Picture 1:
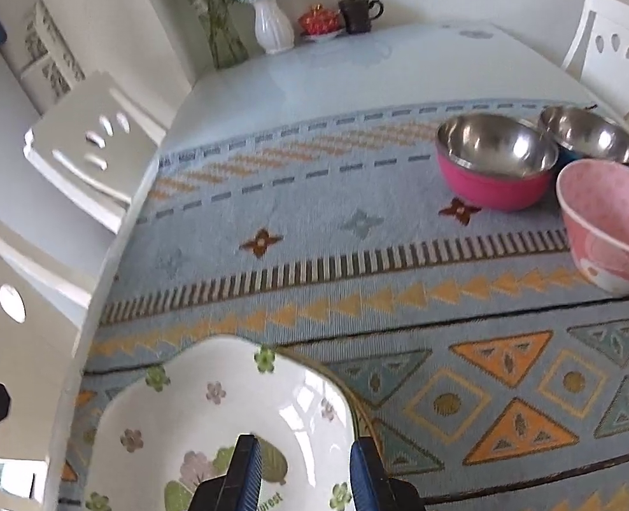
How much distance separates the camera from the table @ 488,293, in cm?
29.6 cm
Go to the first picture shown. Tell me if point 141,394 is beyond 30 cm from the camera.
No
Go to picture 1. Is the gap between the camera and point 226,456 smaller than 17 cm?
No
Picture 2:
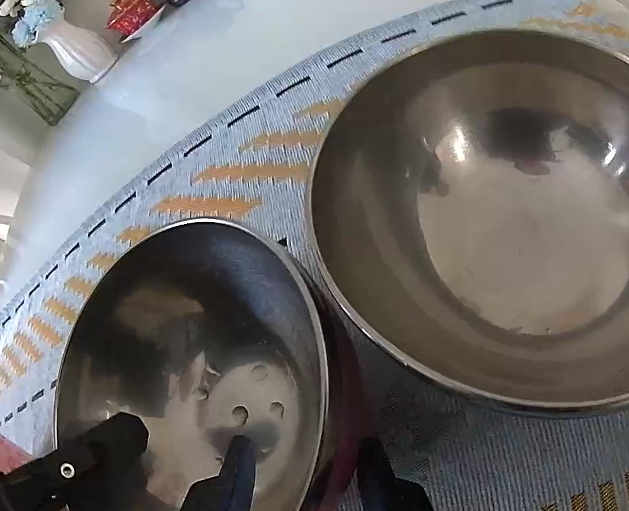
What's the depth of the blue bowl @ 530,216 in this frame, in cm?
10.6 cm
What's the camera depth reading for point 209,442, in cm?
14.0 cm
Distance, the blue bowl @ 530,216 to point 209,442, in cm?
14.3 cm
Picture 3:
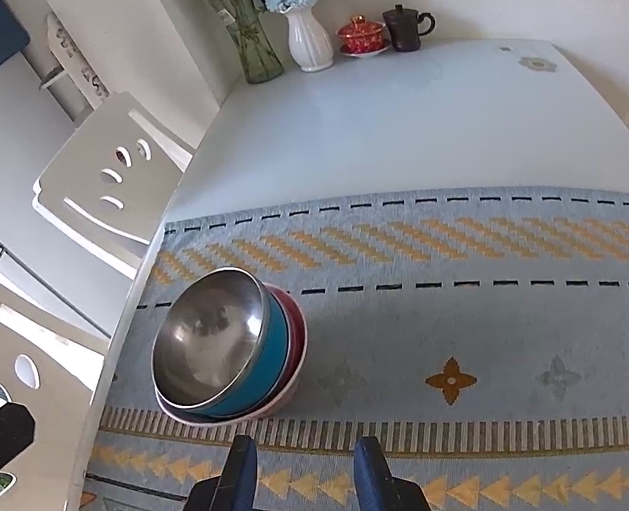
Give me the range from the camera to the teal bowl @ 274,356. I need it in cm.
27.0 cm
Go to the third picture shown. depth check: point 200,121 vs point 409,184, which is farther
Point 200,121
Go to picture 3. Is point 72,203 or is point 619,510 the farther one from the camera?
Point 72,203
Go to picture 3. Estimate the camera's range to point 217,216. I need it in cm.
54.0 cm
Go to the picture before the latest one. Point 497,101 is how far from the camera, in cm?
10.7 cm
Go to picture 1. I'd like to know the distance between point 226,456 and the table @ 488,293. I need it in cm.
23.4 cm
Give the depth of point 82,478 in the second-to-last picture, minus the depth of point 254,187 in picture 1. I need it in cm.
-36.5 cm
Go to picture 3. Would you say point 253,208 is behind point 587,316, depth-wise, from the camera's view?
Yes
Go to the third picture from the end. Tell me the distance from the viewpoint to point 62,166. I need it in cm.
57.4 cm
